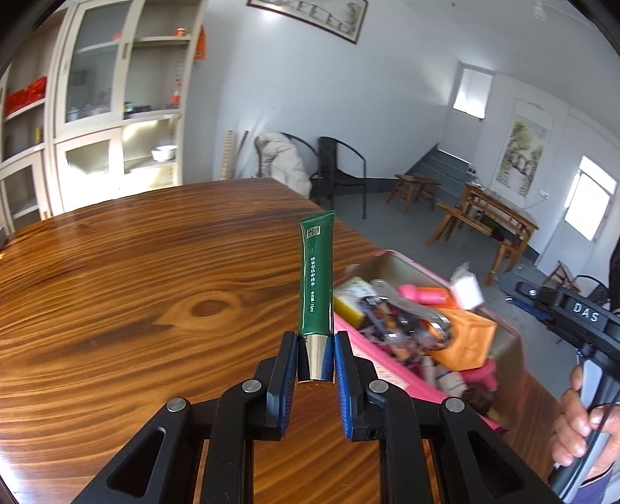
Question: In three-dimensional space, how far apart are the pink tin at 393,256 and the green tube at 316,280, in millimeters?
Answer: around 251 mm

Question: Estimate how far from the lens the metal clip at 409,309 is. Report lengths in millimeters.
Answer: around 254 mm

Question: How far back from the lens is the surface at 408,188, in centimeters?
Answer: around 325 cm

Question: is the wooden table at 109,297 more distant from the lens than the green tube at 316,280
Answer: yes

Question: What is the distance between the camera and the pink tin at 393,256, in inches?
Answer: around 14 in

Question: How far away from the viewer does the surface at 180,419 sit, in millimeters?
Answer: around 57 mm

